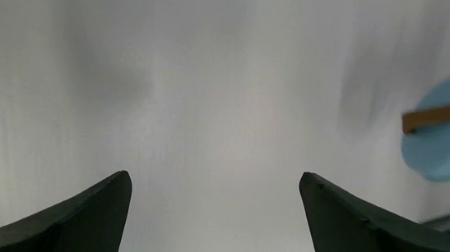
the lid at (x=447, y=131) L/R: Right
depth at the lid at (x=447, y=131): 266 mm
